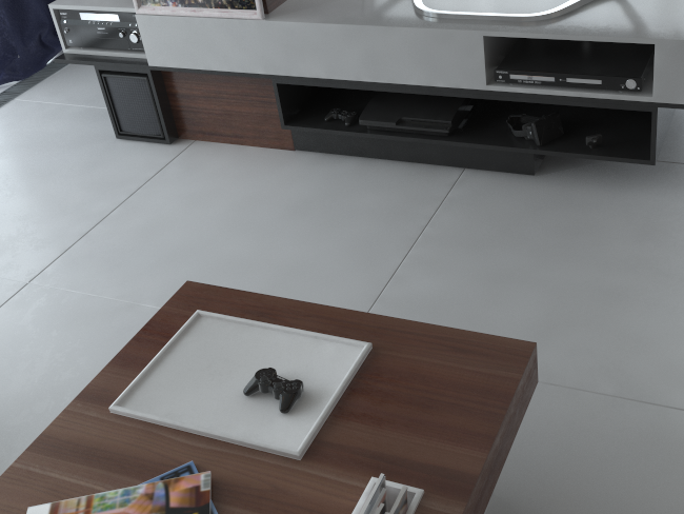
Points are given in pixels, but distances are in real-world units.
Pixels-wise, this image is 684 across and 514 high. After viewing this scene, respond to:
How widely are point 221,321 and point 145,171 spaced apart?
1503mm

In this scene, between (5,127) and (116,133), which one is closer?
(116,133)

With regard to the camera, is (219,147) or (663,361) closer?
(663,361)

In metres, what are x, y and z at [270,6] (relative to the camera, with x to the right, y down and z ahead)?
(-0.23, -0.81, 3.01)

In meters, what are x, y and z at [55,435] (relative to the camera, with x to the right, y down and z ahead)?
(-0.52, 0.32, 1.74)

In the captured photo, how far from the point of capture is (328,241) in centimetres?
277

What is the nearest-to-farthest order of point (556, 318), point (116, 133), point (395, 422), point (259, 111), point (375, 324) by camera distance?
point (395, 422) → point (375, 324) → point (556, 318) → point (259, 111) → point (116, 133)

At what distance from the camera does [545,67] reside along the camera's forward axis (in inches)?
105

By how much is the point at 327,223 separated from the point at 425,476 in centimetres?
142

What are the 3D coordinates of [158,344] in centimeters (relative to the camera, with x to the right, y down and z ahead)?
(-37, 18, 192)

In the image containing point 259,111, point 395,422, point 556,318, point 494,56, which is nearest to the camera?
point 395,422

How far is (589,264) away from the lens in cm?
249

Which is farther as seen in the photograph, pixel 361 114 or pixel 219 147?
pixel 219 147

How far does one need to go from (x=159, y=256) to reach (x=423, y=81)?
3.15 feet

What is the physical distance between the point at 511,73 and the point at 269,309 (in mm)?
1159

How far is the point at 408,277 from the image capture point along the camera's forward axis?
256 cm

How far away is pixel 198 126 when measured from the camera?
3.42 m

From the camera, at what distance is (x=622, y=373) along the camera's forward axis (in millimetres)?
2133

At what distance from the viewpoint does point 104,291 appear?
2726 millimetres

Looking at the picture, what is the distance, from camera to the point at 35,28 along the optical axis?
173 inches

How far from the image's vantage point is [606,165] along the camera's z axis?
290 centimetres

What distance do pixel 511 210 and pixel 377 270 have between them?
473 millimetres

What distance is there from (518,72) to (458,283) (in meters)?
0.66
